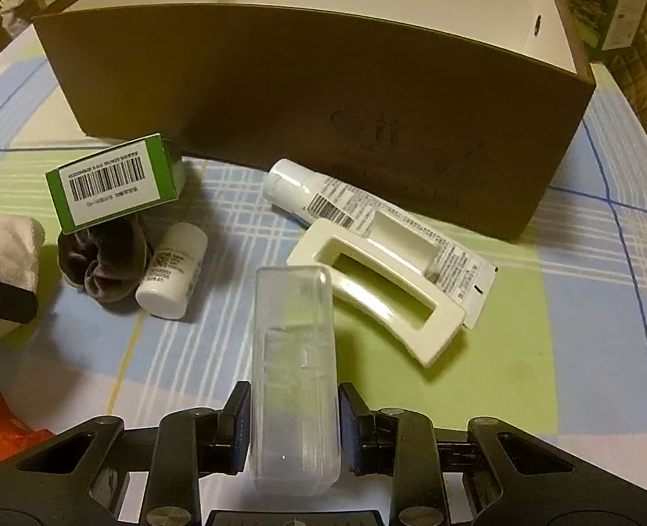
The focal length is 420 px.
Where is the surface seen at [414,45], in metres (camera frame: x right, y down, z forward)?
(0.041, -0.095, 0.169)

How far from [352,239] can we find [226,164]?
125 millimetres

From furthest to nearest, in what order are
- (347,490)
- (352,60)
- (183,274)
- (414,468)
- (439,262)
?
(439,262) > (183,274) > (352,60) > (347,490) > (414,468)

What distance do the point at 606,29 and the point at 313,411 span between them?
1.631 ft

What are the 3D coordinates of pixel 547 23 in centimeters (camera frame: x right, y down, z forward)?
(17.2, -18.3, 25.8)

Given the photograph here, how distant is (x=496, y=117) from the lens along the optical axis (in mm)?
184

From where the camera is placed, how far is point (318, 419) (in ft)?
0.381

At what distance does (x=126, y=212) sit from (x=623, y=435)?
272 mm

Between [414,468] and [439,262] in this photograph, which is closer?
[414,468]

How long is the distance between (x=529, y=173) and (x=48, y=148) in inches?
14.35

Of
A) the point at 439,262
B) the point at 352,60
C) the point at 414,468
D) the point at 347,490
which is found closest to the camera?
the point at 414,468

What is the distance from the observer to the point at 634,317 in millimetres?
217

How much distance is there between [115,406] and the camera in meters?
0.189

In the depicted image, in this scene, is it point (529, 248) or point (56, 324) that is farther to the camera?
point (529, 248)

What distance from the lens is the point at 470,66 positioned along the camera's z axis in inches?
6.60

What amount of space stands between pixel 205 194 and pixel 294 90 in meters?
0.096

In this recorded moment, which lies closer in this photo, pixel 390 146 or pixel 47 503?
pixel 47 503

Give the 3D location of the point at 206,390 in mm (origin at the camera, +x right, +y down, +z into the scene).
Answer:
(-56, 61, 196)

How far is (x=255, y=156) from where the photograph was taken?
0.888ft

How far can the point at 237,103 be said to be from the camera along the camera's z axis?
235 mm

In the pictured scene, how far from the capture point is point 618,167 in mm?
293

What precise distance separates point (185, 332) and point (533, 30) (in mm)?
370

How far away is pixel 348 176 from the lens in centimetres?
25.5
